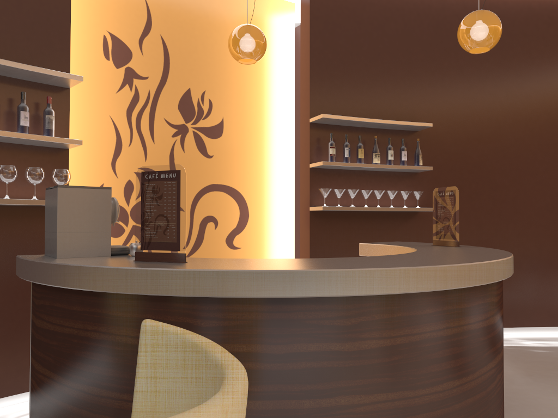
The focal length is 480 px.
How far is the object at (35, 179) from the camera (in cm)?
324.8
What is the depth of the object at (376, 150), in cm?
489.0
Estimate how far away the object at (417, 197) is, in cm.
503.8
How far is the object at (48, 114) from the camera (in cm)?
331.7
